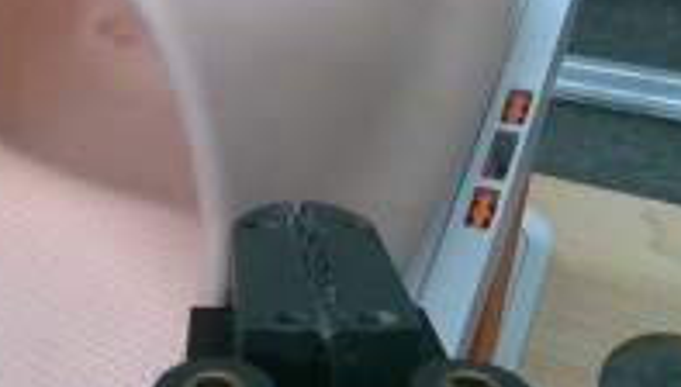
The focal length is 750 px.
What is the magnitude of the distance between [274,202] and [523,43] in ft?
0.28

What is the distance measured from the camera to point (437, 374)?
7.4cm

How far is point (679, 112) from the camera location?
1.18m

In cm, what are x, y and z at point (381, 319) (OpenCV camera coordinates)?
(0.4, 1.3, 8.0)

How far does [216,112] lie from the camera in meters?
0.10

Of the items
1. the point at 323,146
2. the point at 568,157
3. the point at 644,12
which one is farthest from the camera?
the point at 644,12

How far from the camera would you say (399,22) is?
0.459ft

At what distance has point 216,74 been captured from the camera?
0.10 metres

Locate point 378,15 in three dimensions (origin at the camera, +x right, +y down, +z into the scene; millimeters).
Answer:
(6, -31, 134)

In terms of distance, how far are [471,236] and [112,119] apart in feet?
0.31

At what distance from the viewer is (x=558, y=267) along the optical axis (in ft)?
1.09

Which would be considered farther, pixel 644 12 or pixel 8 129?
pixel 644 12

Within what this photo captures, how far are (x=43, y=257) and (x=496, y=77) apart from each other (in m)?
0.11

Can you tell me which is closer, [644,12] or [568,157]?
[568,157]

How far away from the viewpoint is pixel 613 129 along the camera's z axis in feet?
3.91

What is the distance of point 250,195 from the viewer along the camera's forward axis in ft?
0.37

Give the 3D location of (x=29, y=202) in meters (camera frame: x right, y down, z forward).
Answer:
(-0.075, 0.002, 0.173)

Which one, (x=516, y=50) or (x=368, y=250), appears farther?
(x=516, y=50)

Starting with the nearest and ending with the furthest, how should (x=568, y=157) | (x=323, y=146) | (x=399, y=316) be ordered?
(x=399, y=316) < (x=323, y=146) < (x=568, y=157)

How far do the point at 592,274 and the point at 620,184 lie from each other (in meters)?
0.85

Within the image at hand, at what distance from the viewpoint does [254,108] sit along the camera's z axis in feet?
0.36

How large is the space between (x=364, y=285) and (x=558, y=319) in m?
0.25

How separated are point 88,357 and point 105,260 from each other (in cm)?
2.5
